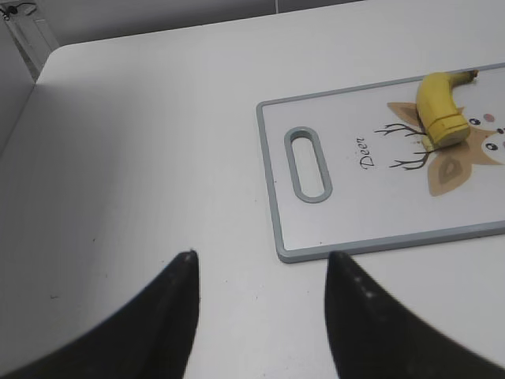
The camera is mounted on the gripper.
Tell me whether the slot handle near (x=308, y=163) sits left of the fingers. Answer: no
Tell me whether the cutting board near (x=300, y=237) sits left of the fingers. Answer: no
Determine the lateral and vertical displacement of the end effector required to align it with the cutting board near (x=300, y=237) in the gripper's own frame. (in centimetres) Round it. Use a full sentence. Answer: The in-plane displacement from the gripper axis to the cutting board near (x=300, y=237) amounts to 4 centimetres right and 11 centimetres down.
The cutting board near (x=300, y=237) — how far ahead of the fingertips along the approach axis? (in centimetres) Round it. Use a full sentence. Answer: The along-axis distance from the fingertips to the cutting board near (x=300, y=237) works out to 23 centimetres.
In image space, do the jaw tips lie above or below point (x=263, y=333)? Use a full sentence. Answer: The jaw tips appear above point (x=263, y=333) in the photo.
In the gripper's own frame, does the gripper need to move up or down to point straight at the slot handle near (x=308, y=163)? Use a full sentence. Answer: For pointing at the slot handle near (x=308, y=163), the required vertical shift in the end effector's frame is down.
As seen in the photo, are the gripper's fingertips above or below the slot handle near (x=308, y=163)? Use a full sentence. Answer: The gripper's fingertips appear below the slot handle near (x=308, y=163) in the photo.
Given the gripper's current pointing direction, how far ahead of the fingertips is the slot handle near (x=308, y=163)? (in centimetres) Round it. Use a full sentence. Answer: The slot handle near (x=308, y=163) lies ahead of the gripper tips, along the gripper axis, by 31 centimetres.
